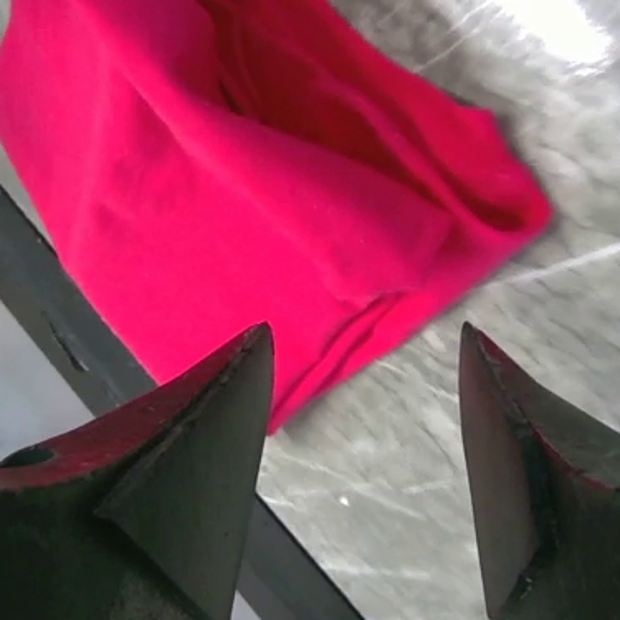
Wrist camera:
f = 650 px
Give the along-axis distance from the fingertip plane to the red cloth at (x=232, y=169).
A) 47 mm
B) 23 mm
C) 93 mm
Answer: A
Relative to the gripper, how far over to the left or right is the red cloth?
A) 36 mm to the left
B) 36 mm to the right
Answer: A
